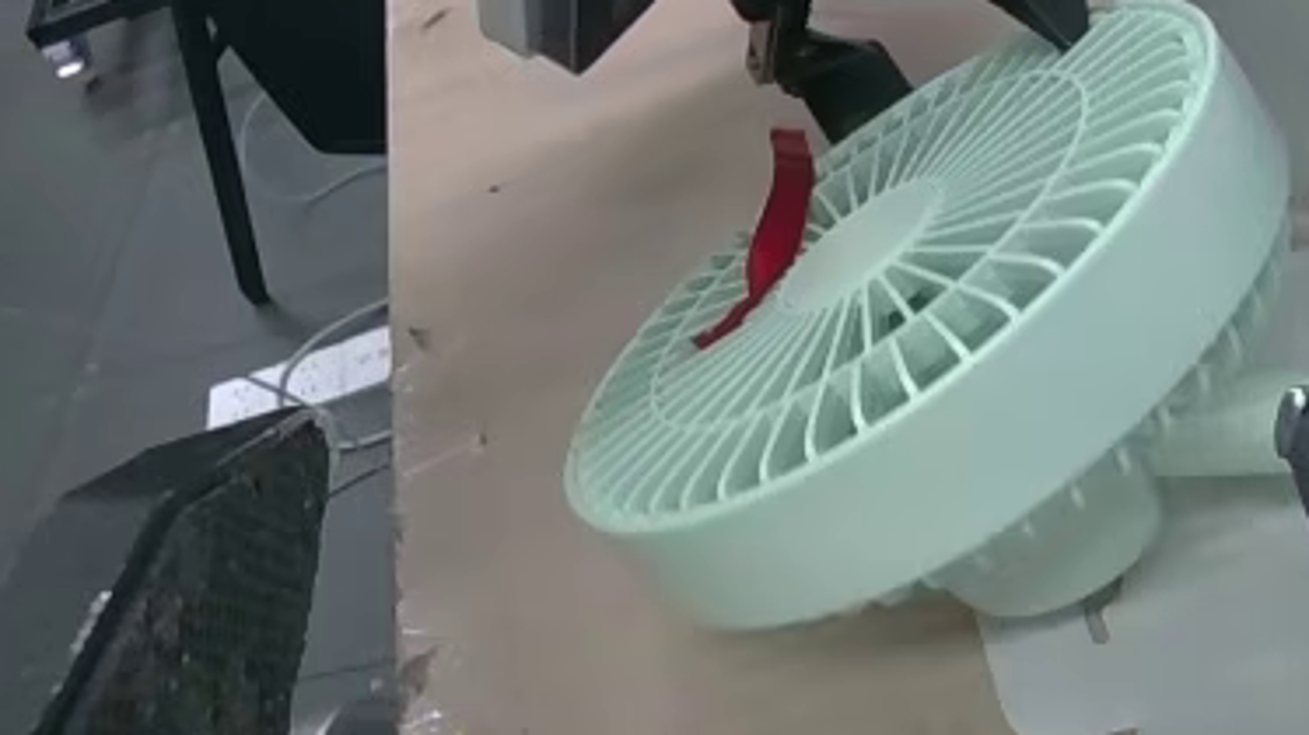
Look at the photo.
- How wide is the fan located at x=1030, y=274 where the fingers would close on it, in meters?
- Approximately 0.12 m.
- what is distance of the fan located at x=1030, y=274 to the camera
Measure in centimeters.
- Its depth is about 20 cm.
